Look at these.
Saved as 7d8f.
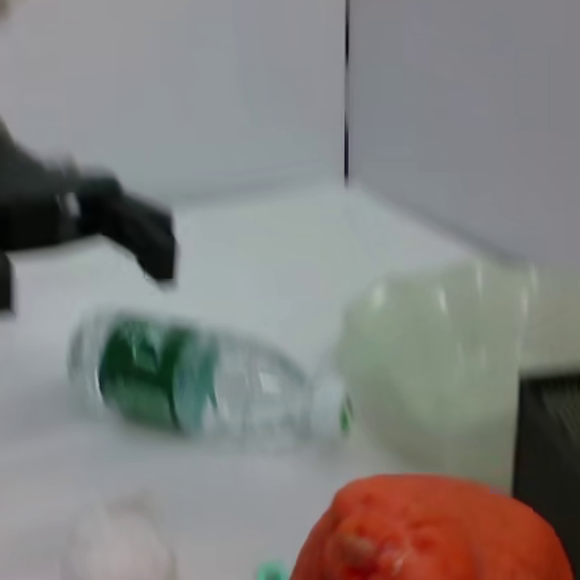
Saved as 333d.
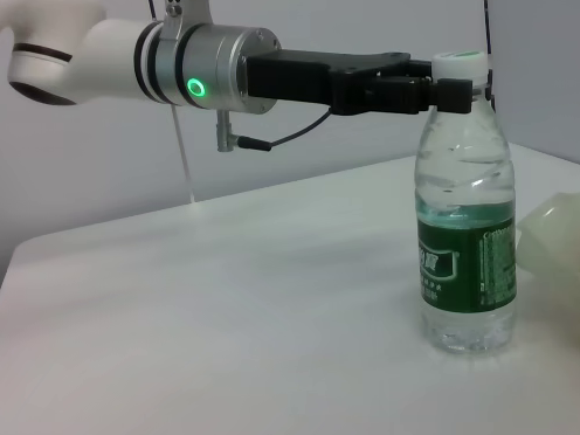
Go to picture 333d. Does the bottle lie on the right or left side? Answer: right
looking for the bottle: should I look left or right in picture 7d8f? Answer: left
